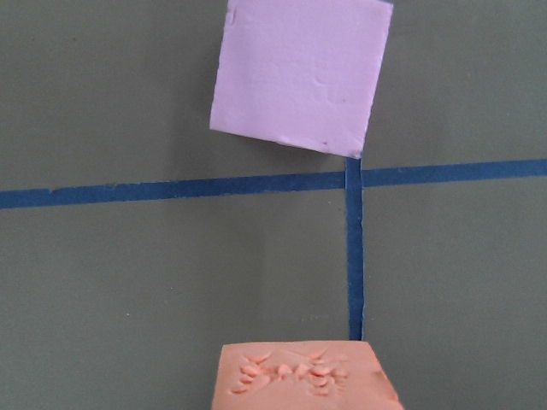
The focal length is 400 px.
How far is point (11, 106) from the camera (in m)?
0.205
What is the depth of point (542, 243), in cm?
23.1
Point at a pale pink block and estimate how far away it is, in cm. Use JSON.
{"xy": [299, 67], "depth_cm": 15.1}
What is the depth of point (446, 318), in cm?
23.7
